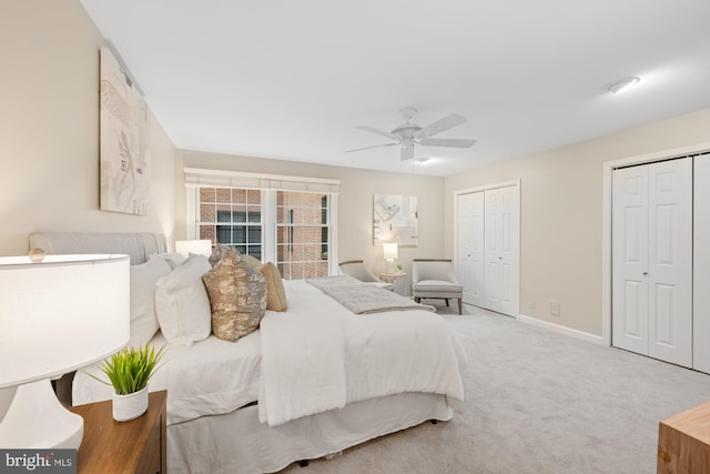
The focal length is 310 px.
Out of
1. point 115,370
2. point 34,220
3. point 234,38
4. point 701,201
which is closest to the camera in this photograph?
point 115,370

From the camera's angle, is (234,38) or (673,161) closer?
(234,38)

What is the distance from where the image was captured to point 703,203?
2828mm

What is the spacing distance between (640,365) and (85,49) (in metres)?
4.96

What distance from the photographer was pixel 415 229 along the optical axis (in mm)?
5801

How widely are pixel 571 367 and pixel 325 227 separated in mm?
3677

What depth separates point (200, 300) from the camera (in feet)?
5.38

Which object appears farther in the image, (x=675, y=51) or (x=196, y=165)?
(x=196, y=165)

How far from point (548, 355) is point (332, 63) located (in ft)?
11.4

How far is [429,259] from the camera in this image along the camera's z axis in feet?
18.7

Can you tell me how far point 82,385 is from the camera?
135 cm

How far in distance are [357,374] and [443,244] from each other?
4694mm

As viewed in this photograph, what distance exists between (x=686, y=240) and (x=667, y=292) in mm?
543

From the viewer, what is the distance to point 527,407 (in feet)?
7.38

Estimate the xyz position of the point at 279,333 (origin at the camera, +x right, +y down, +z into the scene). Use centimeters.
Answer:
(-41, 53, 166)

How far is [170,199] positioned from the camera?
3742 millimetres

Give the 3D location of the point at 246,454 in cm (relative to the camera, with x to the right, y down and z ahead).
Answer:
(-56, 112, 157)

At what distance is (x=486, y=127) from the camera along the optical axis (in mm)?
3289

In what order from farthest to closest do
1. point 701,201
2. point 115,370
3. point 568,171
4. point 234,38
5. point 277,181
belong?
1. point 277,181
2. point 568,171
3. point 701,201
4. point 234,38
5. point 115,370

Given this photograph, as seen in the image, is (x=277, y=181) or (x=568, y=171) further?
(x=277, y=181)

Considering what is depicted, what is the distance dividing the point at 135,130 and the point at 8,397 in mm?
1799

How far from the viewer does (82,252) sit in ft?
4.77

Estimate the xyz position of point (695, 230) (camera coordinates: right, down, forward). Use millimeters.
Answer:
(3214, -63, 2885)
